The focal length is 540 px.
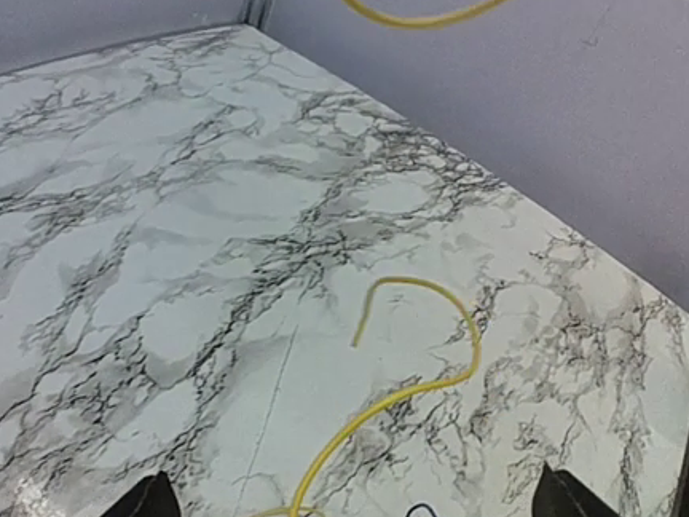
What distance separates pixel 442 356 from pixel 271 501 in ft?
0.53

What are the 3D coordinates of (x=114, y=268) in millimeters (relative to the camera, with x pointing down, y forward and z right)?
(8, 338, -154)

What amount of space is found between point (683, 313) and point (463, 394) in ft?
1.03

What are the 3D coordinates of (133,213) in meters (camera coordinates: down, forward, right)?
(-0.032, 0.380, -0.157)

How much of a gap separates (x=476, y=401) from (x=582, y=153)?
35.2 cm

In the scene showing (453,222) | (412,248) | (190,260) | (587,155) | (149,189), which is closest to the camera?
(190,260)

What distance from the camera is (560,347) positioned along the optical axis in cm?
40.4

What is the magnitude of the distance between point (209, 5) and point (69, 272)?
49.6cm

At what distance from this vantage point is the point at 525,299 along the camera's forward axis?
0.43 metres

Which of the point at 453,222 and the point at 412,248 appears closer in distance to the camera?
the point at 412,248

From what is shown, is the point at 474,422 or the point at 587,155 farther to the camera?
the point at 587,155

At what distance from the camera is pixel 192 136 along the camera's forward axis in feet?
1.54

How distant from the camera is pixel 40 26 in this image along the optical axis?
1.600 ft

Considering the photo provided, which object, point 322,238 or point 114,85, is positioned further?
point 114,85

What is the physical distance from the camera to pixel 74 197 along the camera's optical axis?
1.218 ft

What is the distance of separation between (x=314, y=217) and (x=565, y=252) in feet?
0.83

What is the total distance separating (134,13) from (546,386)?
60.3 cm

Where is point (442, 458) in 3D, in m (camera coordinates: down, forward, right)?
(0.120, 0.305, 0.058)

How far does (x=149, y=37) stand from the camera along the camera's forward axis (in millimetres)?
600

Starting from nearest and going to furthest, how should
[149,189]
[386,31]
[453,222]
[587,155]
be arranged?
[149,189], [453,222], [587,155], [386,31]

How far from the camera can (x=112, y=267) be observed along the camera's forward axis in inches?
13.29

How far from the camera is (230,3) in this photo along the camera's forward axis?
696 millimetres

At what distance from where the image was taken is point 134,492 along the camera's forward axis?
0.09 meters
